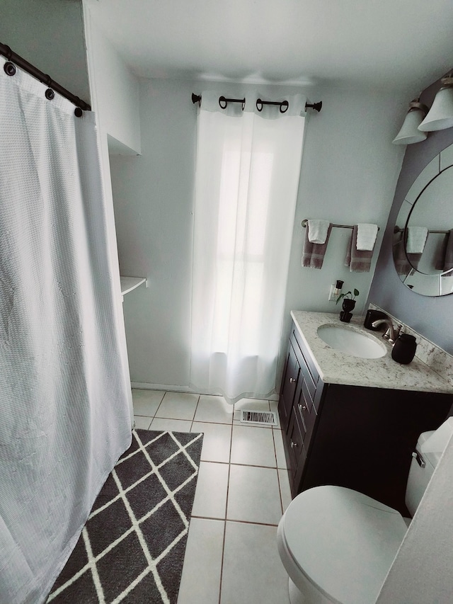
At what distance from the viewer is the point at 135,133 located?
5.17ft

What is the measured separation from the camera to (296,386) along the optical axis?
1.52 metres

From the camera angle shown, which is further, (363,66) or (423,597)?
(363,66)

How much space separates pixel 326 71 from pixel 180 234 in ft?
4.33

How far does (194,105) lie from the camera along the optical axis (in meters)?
1.58

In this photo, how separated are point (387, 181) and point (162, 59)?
163 centimetres

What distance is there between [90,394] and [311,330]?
130 cm

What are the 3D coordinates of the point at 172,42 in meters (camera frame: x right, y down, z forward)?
(-0.28, -1.37, 1.23)

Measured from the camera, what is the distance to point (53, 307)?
979 millimetres

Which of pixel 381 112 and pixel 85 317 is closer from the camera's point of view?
pixel 85 317

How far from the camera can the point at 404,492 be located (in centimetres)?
118

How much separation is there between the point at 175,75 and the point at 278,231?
1199 millimetres

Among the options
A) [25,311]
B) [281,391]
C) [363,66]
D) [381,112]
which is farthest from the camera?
[281,391]

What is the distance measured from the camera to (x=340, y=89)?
150 centimetres

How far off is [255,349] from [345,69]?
6.19ft

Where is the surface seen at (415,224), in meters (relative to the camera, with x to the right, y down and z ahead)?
(1.13, -0.46, 1.39)

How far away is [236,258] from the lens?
174 centimetres

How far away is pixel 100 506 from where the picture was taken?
4.24 ft

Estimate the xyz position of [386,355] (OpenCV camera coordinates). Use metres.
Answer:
(0.87, 0.29, 1.28)

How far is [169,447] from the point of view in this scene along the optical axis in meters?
1.65

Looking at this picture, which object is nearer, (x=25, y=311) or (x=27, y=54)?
(x=25, y=311)

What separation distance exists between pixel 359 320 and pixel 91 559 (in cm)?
205

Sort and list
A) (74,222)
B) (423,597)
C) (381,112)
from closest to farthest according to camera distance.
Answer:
(423,597) < (74,222) < (381,112)
